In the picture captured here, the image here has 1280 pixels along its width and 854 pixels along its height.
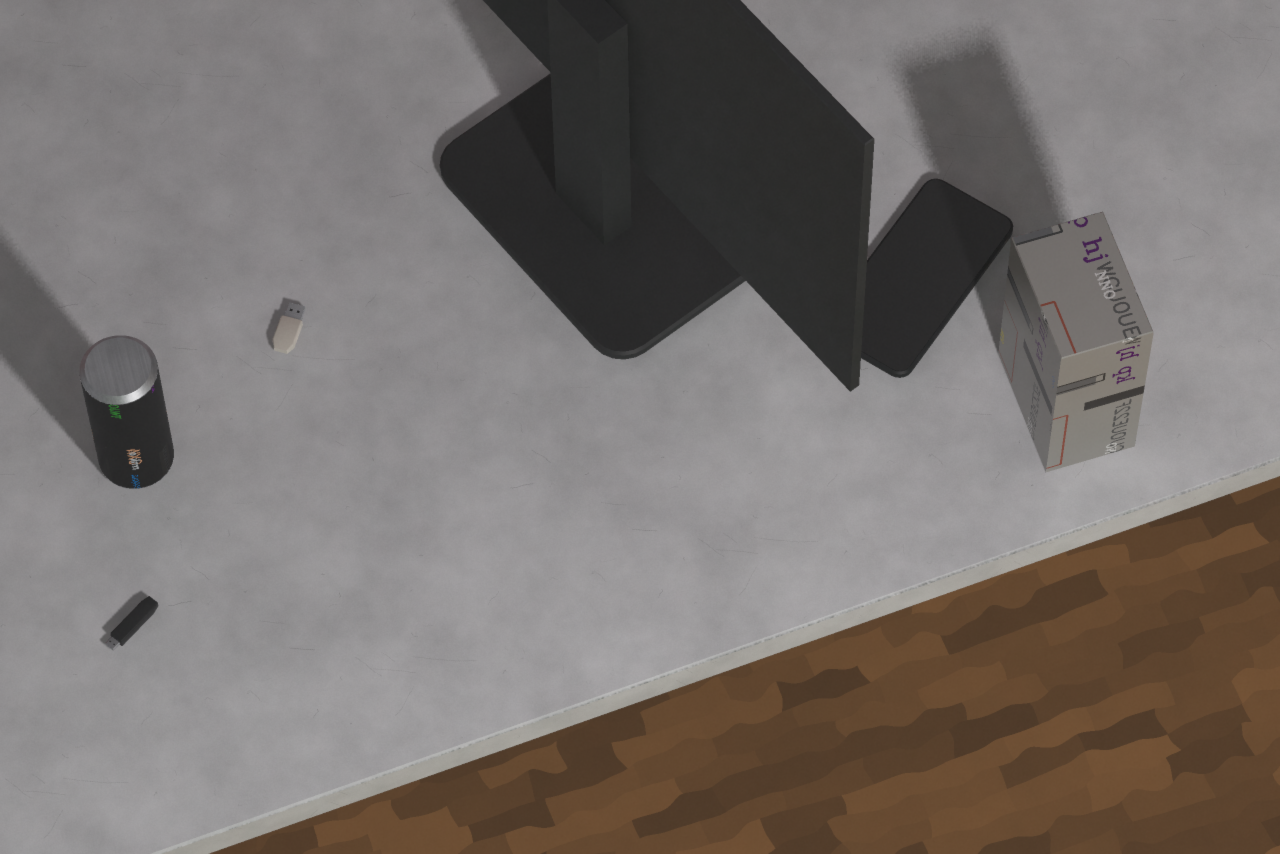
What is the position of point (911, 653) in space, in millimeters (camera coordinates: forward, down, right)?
(4474, 196, 235)

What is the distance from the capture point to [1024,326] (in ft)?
11.574

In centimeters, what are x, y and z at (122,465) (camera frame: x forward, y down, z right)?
(355.8, 2.7, -35.7)

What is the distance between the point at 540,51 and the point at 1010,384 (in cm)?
40.4

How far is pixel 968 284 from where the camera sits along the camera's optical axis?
11.989 feet

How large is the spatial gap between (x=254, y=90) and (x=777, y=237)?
1.605 feet

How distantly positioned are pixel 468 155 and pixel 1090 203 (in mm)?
447

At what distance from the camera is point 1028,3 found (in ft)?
12.378

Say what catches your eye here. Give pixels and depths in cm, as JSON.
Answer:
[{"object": "phone", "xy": [926, 273], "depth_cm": 365.9}, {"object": "can", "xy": [127, 411], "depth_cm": 348.8}]

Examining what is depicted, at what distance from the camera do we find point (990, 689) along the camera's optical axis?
4458mm

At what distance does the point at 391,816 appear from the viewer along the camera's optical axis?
14.458 feet

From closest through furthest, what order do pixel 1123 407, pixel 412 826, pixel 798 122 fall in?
pixel 798 122, pixel 1123 407, pixel 412 826

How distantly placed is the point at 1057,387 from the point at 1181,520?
3.522 ft

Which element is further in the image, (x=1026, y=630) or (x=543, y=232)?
(x=1026, y=630)

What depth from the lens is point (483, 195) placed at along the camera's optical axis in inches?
145.25

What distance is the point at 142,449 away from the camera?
3.540 meters

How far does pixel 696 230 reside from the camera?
3675 mm
